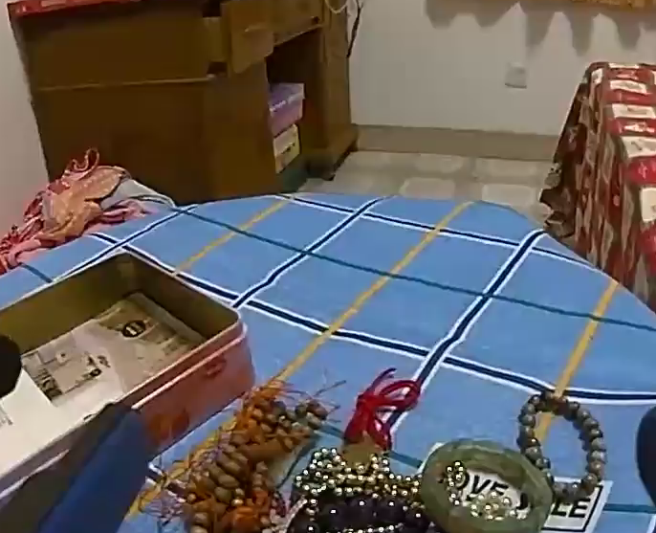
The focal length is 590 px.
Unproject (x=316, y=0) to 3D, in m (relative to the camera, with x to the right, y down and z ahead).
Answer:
(-0.055, -0.897, 1.847)

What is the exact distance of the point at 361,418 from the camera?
0.317 meters

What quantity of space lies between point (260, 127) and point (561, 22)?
126.8 centimetres

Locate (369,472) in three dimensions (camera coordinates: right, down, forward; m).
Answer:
(0.019, 0.100, 0.274)

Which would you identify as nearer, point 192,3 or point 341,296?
point 341,296

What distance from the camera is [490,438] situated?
301 millimetres

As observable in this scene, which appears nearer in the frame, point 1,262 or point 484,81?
point 1,262

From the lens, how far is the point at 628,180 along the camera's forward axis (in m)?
0.679

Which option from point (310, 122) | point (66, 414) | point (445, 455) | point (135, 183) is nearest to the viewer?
point (445, 455)

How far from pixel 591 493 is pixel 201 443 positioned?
21.1cm

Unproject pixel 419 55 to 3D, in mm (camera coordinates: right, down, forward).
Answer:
(354, -837, 2211)

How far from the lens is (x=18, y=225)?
1445 millimetres

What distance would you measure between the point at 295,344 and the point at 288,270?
9.5cm

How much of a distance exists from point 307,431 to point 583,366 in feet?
0.554

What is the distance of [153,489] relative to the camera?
29.0 cm

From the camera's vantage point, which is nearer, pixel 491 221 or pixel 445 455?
pixel 445 455

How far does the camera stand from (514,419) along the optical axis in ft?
1.010

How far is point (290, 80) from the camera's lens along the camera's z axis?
200.2 cm

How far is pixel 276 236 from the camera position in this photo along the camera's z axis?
518 mm

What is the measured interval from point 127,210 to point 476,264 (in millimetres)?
1078

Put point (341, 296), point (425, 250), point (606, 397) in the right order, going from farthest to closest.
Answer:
1. point (425, 250)
2. point (341, 296)
3. point (606, 397)

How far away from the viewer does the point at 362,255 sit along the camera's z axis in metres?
0.479

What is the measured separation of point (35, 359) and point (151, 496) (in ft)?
0.537
